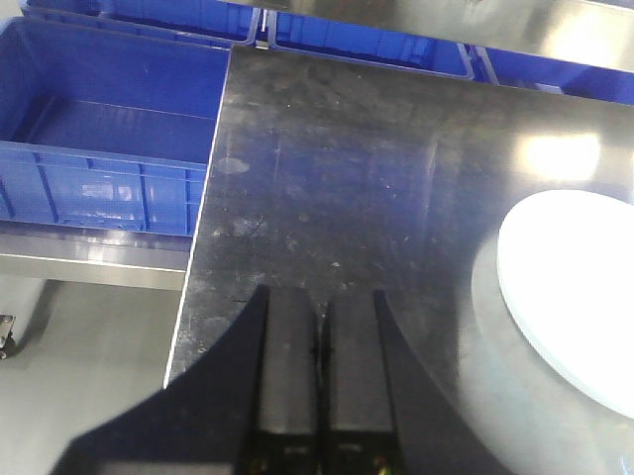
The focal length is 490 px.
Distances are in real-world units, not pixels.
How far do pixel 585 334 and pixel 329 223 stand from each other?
18.4 cm

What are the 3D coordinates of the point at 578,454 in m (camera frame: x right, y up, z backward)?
(0.152, -0.132, -0.274)

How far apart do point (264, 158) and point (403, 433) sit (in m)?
0.329

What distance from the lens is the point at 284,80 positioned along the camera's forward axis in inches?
18.11

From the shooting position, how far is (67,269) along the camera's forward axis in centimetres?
76.9

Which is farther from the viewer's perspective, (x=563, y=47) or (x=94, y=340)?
(x=94, y=340)

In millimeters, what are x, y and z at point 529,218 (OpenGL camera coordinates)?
(167, 0, -367)

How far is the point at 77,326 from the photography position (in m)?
1.141

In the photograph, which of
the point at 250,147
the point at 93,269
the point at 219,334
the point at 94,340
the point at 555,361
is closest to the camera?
the point at 219,334

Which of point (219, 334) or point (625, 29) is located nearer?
point (219, 334)

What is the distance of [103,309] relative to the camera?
3.873ft

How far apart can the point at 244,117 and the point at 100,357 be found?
89.0cm

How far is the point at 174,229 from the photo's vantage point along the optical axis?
81.6cm

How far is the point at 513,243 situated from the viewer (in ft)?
1.138

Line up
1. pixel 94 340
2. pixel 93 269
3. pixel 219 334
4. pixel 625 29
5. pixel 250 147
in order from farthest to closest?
pixel 94 340
pixel 93 269
pixel 625 29
pixel 250 147
pixel 219 334

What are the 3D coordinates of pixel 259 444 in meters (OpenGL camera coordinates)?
(-0.007, -0.035, -0.077)

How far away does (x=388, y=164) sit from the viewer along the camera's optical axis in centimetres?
40.7

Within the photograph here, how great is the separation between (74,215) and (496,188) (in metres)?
0.646

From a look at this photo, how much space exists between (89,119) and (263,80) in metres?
0.641

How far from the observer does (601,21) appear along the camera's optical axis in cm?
44.9

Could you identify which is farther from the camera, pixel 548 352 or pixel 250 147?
pixel 250 147

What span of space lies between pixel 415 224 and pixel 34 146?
1.792ft

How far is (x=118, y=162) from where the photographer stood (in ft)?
2.239
